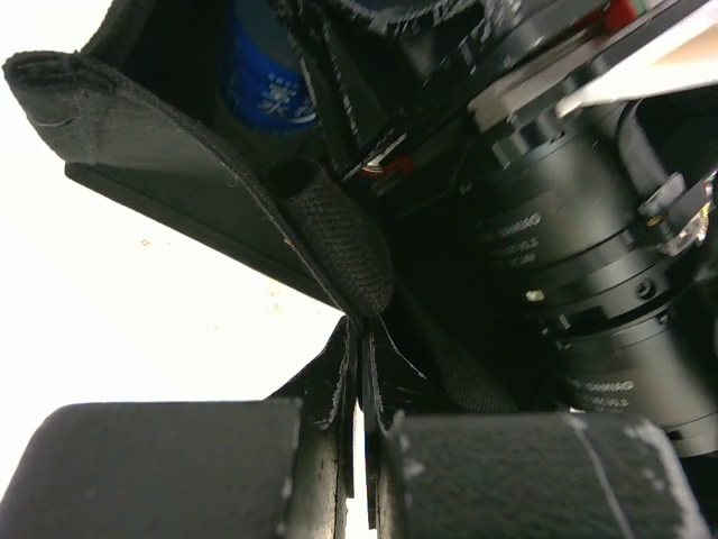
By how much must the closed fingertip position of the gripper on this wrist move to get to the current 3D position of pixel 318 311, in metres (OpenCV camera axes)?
(-0.039, 0.017, 0.236)

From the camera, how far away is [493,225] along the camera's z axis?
0.424ft

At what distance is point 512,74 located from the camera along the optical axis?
91 millimetres

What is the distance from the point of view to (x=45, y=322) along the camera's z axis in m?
0.307

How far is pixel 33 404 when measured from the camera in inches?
11.85

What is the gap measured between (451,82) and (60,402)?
0.342 meters

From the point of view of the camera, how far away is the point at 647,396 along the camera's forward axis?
13.0 centimetres

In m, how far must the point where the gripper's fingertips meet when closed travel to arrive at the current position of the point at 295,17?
0.117

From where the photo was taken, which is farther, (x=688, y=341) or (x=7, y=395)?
(x=7, y=395)

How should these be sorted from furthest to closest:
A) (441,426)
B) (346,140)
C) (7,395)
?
(7,395) → (346,140) → (441,426)

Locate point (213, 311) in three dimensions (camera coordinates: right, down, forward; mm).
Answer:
(-121, 32, 351)

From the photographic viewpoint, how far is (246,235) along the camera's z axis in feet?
1.162

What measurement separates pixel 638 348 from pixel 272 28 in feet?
0.668

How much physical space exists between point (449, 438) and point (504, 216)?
0.103m

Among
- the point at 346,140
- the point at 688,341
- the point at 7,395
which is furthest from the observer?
the point at 7,395

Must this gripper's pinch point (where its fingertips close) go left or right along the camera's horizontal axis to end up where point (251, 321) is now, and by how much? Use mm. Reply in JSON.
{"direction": "left", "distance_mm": 92}

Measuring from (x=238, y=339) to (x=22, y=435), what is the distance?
6.10 inches

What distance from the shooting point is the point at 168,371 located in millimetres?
336

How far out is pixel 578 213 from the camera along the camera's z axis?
0.116m

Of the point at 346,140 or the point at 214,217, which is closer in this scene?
the point at 346,140

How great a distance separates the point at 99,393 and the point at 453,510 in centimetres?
35.8

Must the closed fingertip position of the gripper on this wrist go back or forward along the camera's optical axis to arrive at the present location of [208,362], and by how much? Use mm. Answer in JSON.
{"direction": "forward", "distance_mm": 198}

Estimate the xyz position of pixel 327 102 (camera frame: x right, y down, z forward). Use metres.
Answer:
(-0.014, -0.064, 0.166)

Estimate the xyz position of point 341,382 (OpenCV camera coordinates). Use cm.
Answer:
(-0.5, 2.3, 9.0)

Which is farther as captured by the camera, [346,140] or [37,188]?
[37,188]

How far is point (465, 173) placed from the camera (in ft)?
0.394

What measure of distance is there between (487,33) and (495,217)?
5.2 centimetres
